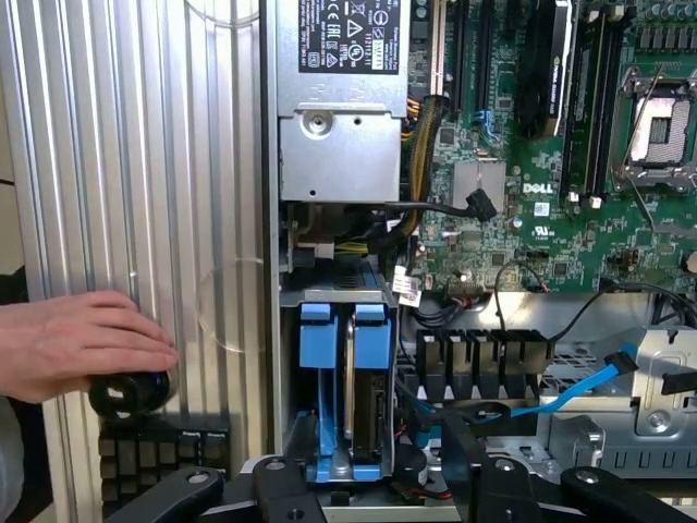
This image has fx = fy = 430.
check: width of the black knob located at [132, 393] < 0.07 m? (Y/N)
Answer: Y
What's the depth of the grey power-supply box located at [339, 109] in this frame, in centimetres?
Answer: approx. 21.9 cm
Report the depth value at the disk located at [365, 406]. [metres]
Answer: approx. 0.267 m
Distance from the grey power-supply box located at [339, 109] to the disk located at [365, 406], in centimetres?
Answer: approx. 17.5 cm
